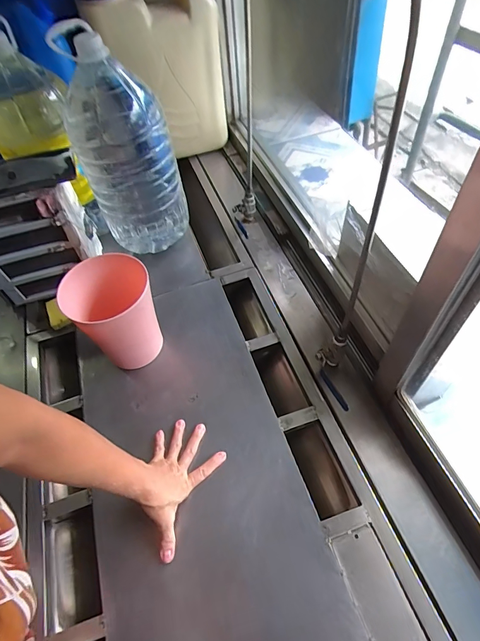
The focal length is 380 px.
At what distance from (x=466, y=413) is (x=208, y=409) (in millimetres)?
457

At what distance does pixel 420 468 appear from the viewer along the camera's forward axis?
23.79 inches

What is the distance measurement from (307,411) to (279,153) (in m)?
0.908

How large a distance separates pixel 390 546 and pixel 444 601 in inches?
3.58

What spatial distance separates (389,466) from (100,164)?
763 millimetres

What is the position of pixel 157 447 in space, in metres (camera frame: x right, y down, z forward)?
(-0.140, 0.217, 0.641)

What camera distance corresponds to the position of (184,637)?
1.695ft

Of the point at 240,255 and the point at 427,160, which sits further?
the point at 427,160

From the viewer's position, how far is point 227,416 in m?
0.682

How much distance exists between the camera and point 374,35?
121.4 cm

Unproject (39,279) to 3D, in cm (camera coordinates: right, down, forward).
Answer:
(-44.4, -9.0, 83.2)

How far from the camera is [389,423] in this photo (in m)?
0.657

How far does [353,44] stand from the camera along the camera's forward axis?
1.202 metres

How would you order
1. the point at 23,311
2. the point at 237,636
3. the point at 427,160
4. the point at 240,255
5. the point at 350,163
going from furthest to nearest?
the point at 427,160
the point at 350,163
the point at 240,255
the point at 23,311
the point at 237,636

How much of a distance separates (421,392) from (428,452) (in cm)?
11.4

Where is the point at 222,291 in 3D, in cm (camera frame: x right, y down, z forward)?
(-4.1, -6.7, 86.4)

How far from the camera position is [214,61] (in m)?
1.095

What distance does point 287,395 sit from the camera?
0.845 metres

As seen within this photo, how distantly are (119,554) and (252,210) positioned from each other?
2.596ft

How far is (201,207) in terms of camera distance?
0.999 m

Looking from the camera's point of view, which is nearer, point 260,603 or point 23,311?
point 260,603

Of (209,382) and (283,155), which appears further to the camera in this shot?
(283,155)

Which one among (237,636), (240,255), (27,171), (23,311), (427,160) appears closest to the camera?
(237,636)
